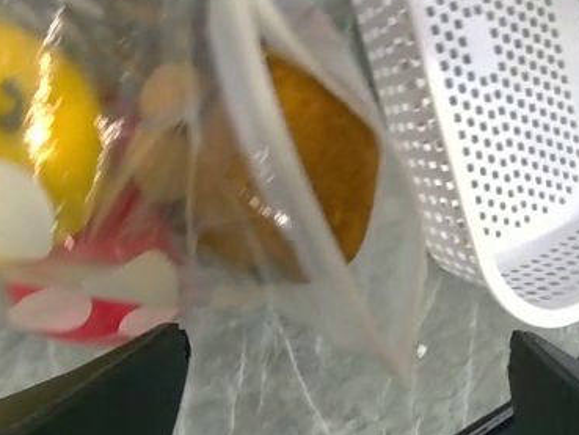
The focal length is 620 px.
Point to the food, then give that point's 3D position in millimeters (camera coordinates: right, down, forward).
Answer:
(43, 156), at (-70, -17, 189)

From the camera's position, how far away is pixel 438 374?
420mm

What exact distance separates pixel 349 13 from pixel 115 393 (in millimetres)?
326

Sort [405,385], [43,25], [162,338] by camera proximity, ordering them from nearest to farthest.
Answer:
[162,338]
[43,25]
[405,385]

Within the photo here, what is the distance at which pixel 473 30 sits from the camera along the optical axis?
0.426 meters

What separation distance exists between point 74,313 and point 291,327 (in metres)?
0.156

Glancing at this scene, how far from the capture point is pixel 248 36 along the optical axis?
0.173 m

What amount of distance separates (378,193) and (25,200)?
24.8 centimetres

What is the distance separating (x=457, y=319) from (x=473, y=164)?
11.1 centimetres

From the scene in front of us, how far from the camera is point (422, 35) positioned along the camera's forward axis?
30.7 centimetres

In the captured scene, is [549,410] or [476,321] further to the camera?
[476,321]

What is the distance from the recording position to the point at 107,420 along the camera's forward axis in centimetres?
10.8

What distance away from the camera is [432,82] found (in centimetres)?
30.9

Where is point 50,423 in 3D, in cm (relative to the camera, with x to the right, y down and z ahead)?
(-3.4, 3.0, 9.0)

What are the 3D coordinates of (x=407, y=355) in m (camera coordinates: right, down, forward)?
(0.080, 0.094, 0.408)

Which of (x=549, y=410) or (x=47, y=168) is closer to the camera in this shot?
(x=549, y=410)

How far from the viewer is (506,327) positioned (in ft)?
1.468

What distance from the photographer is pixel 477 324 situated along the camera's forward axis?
436 millimetres
